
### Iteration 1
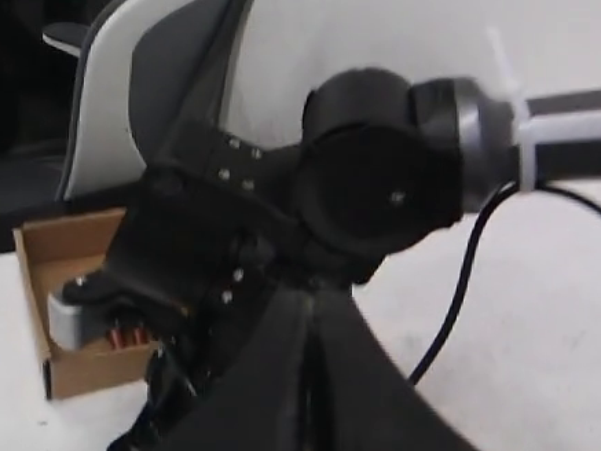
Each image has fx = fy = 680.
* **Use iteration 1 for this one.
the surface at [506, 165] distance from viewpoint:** 304 millimeters

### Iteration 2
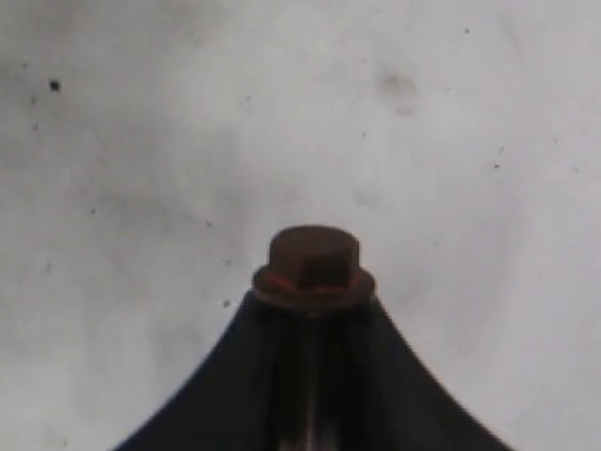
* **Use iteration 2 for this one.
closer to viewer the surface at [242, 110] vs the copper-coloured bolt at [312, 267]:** the copper-coloured bolt at [312, 267]
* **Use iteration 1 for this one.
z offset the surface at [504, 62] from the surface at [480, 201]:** 636 millimeters
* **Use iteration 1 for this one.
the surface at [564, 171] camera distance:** 302 millimeters
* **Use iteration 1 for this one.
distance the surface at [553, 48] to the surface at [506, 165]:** 650 millimeters
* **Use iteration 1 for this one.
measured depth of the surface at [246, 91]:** 1487 millimeters
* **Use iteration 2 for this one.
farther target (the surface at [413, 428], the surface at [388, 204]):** the surface at [388, 204]
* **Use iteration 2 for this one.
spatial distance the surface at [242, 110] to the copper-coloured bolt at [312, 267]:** 51 millimeters
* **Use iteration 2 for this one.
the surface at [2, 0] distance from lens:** 124 millimeters
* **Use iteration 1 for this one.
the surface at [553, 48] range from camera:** 873 millimeters
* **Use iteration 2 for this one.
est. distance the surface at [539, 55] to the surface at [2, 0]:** 117 millimeters
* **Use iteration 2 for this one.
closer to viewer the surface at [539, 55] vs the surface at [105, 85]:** the surface at [105, 85]
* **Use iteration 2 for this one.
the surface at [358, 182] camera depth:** 153 millimeters
